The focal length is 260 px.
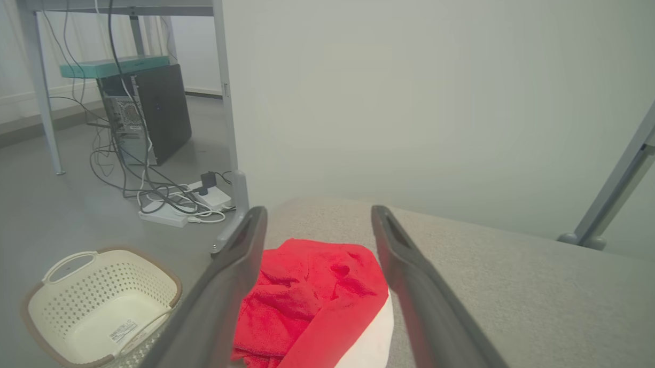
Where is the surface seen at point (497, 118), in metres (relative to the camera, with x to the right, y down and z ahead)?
(0.381, -0.148, 0.592)

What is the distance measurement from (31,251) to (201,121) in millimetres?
1492

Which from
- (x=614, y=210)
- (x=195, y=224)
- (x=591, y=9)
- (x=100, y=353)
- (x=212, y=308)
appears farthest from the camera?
(x=195, y=224)

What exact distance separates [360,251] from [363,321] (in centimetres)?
10.3

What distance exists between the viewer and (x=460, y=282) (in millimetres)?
311

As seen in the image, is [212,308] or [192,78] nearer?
[212,308]

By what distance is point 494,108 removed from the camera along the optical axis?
585 millimetres

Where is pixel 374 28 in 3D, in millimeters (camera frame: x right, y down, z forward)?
(100, -337, 575)

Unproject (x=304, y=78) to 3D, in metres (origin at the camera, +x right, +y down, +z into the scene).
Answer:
(-0.057, -0.262, 0.658)

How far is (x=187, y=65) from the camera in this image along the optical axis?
2671 millimetres

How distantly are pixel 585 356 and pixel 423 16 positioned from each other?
60.2 cm

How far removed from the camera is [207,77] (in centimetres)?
269.4

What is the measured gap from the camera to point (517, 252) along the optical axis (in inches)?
14.78

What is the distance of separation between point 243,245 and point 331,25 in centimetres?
63.0

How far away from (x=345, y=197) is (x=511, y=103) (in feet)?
1.504

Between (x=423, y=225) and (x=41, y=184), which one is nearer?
(x=423, y=225)

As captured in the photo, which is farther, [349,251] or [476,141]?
[476,141]

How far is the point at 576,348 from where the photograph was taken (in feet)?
0.789

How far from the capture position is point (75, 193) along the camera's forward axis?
3.628 ft

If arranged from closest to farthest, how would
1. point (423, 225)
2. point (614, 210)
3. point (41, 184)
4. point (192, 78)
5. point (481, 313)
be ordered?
point (481, 313) < point (423, 225) < point (614, 210) < point (41, 184) < point (192, 78)

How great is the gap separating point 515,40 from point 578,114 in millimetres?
211

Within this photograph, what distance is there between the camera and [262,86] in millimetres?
694

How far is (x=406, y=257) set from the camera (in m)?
0.079
